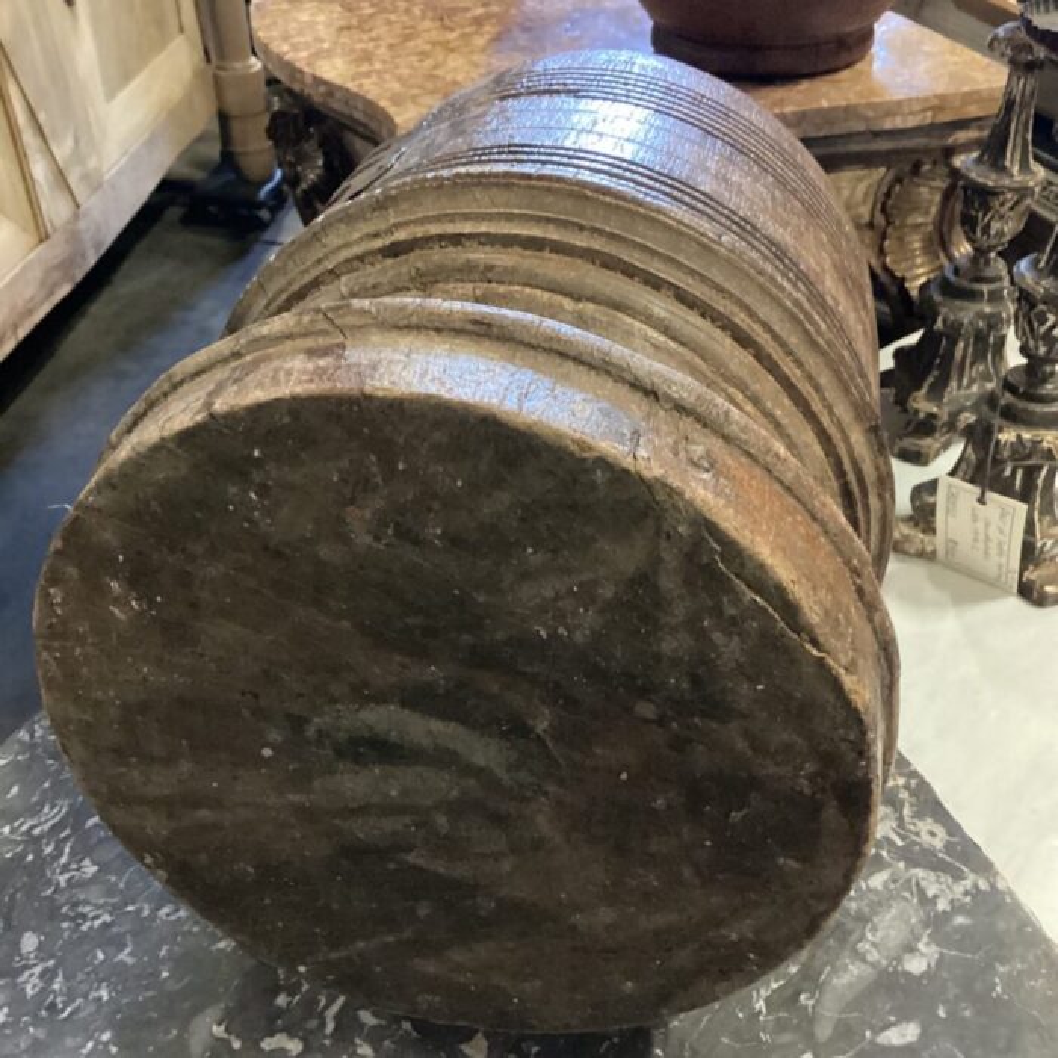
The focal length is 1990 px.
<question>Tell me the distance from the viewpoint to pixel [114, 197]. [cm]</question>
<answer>Maybe 178.5 centimetres.</answer>
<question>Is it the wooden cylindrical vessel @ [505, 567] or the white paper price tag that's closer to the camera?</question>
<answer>It's the wooden cylindrical vessel.</answer>
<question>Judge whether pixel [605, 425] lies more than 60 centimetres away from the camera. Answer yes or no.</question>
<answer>Yes.</answer>
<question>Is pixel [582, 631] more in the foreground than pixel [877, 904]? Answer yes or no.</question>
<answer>Yes.</answer>
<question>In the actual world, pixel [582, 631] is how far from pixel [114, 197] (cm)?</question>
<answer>101.2 centimetres or so.</answer>
